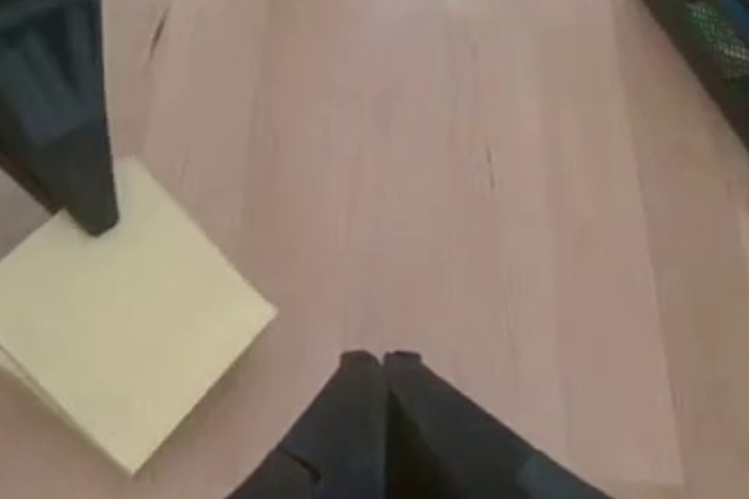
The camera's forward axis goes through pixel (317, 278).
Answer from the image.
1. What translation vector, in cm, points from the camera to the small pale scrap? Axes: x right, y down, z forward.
[-6.5, 1.2, 25.4]
